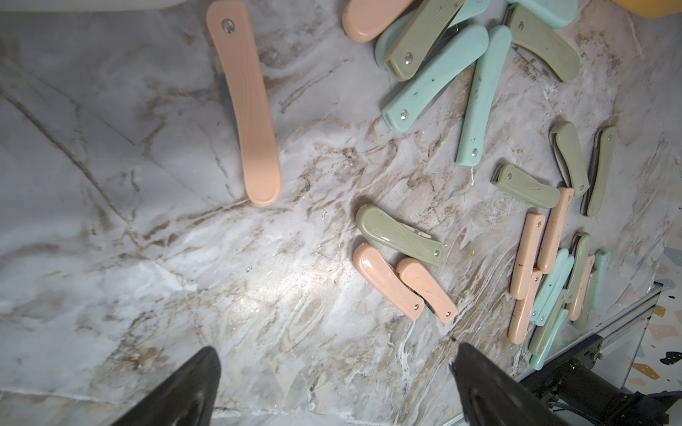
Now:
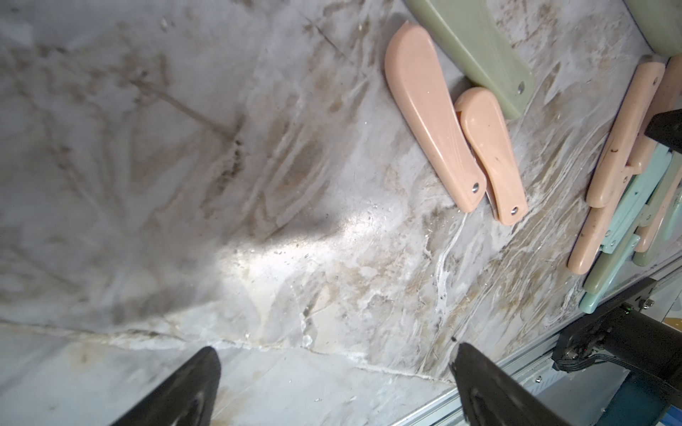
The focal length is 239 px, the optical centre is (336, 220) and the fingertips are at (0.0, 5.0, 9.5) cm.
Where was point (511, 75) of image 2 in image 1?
[429, 248]
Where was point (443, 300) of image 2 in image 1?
[407, 372]
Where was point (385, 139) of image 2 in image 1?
[357, 289]
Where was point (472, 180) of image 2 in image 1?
[413, 303]
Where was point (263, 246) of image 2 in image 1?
[287, 355]
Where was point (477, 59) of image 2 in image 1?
[405, 249]
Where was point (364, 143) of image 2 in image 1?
[344, 293]
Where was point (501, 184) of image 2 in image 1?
[435, 301]
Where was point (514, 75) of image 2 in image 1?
[431, 248]
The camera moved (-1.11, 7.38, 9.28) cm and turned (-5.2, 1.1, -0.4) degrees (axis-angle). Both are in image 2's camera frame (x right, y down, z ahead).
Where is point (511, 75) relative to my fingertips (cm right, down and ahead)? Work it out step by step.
In image 1: (429, 248)
Lens distortion: small
With the camera's turn undone = (429, 248) rotated by (5.2, -1.1, 0.4) degrees = (423, 227)
Shift in y = 227 − 75 = 152 px
Pixels from centre = 227 − 220 = 7 px
Depth = (focal length × move down − pixels from centre × move ahead) ÷ shift = (239 × 7.38 − 7 × 9.28) ÷ 152 = (1763.82 − 64.96) ÷ 152 = 1698.86 ÷ 152 = 11.2 cm
Right of the camera ≈ 8.2 cm
Down from the camera ≈ -6.4 cm
Offset = (right, down, depth) − fingertips = (8.2, -6.4, 11.2) − (0.0, 5.0, 9.5) = (8.2, -11.4, 1.7) cm
Is that point where the fingertips would close? no
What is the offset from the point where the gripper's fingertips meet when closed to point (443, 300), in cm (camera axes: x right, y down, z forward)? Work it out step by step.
In image 1: (407, 372)
Lens distortion: small
With the camera's turn undone = (407, 372) rotated by (5.2, -1.1, 0.4) degrees = (398, 343)
Shift in x = 398 − 443 = -45 px
Pixels from centre = 398 − 336 = 62 px
Depth = (focal length × move right − pixels from centre × move ahead) ÷ shift = (239 × (-1.11) − 62 × 9.28) ÷ (-45) = (-265.29 − 575.36) ÷ (-45) = -840.65 ÷ (-45) = 18.7 cm
Right of the camera ≈ 8.3 cm
Down from the camera ≈ 5.8 cm
Offset = (right, down, depth) − fingertips = (8.3, 5.8, 18.7) − (0.0, 5.0, 9.5) = (8.3, 0.8, 9.2) cm
Is that point where the fingertips would close? no
